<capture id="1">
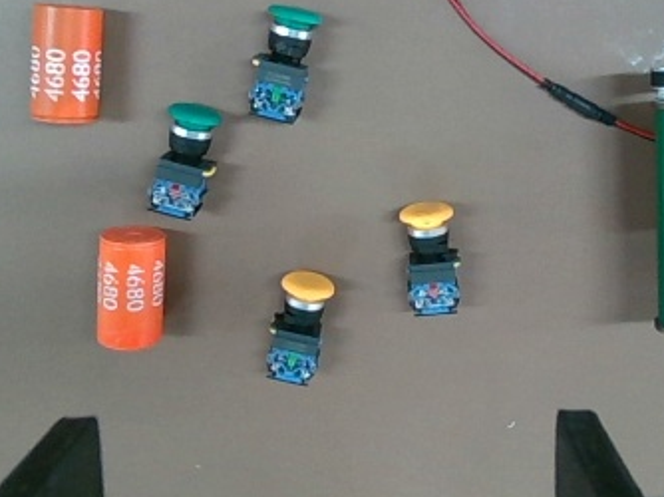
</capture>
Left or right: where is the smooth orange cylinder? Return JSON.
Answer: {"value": "left"}
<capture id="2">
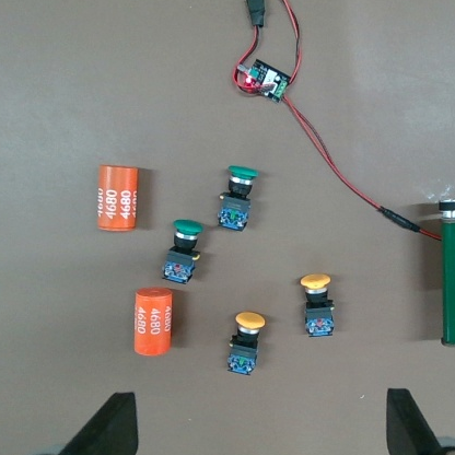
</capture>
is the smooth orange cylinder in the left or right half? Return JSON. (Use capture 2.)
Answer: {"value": "left"}
